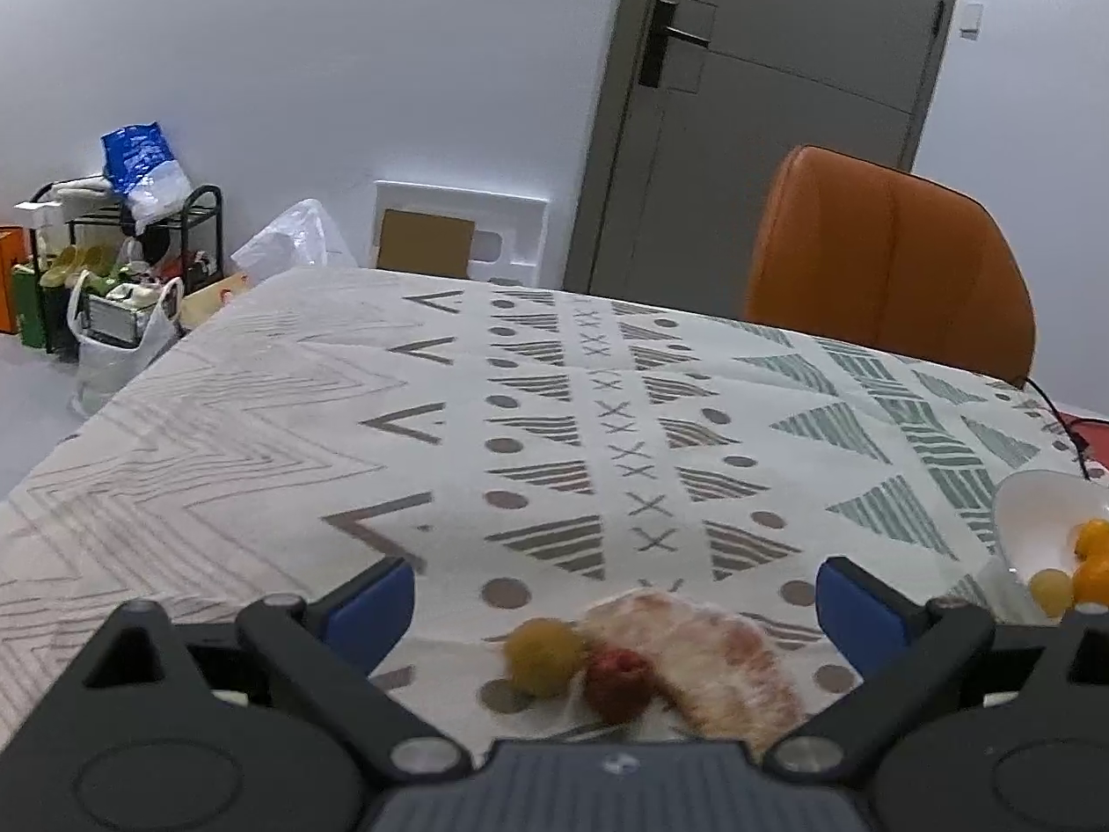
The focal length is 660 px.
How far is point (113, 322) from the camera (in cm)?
125.3
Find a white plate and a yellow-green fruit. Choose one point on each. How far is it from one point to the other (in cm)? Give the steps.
White plate: pixel (1042, 506), depth ~ 32.9 cm
Yellow-green fruit: pixel (543, 653), depth ~ 20.0 cm
Difference in the image plane ~ 27.8 cm
Depth difference = 32.9 - 20.0 = 12.9 cm
Distance = sqrt(difference in the image plane**2 + depth difference**2) = sqrt(27.8**2 + 12.9**2) = 30.6 cm
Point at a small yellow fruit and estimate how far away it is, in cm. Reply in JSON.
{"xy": [1052, 589], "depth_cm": 26.6}
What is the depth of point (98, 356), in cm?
124.8
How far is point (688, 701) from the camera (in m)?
0.207
